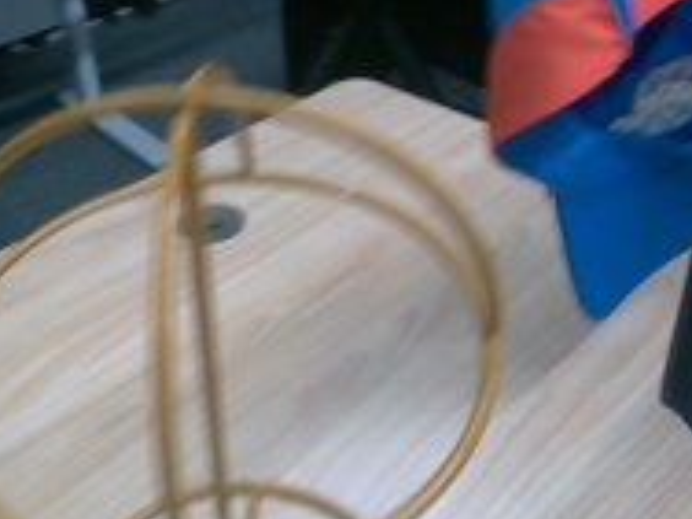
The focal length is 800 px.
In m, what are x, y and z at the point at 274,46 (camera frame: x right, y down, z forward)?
(-0.208, -0.606, 2.245)

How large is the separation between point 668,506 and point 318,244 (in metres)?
0.263

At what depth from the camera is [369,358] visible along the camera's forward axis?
1.561 feet

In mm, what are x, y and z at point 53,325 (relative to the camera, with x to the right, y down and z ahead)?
(-187, 43, 492)

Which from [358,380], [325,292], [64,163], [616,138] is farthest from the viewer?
[64,163]

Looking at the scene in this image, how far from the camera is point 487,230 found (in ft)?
1.892

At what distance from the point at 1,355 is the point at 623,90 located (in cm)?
37.1

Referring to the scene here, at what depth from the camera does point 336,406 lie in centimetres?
44.7

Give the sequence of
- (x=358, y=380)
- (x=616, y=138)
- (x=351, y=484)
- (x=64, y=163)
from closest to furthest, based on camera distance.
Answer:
1. (x=616, y=138)
2. (x=351, y=484)
3. (x=358, y=380)
4. (x=64, y=163)

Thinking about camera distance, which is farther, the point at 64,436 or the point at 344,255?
the point at 344,255

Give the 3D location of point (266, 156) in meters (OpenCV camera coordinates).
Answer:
(-0.067, -0.085, 0.654)

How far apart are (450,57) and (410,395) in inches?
55.67

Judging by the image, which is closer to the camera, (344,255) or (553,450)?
(553,450)

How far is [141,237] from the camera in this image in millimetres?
565

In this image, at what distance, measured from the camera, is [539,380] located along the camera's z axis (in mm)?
466

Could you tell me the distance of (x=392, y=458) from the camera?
420mm

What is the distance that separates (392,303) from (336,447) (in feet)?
0.387

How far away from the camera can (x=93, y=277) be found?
0.530m

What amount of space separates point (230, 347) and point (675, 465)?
0.797ft

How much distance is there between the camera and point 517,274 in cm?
53.8

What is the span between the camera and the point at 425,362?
18.64 inches

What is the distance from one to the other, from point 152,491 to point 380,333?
0.550 ft

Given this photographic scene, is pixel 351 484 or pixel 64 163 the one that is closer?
pixel 351 484
